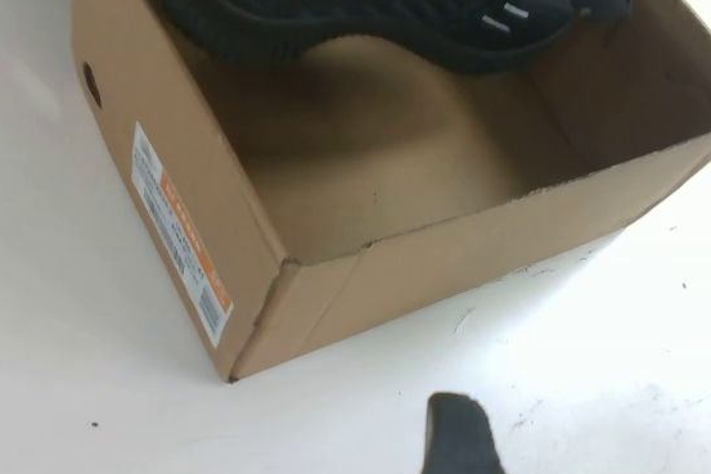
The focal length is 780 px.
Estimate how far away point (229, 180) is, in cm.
31.5
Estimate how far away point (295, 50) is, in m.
0.419
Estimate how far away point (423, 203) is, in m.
0.497
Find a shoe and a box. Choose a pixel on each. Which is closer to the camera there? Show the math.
Shoe: pixel (475, 21), depth ≈ 42.6 cm
Box: pixel (332, 193), depth ≈ 47.9 cm
Depths: 42.6 < 47.9
Closer: shoe
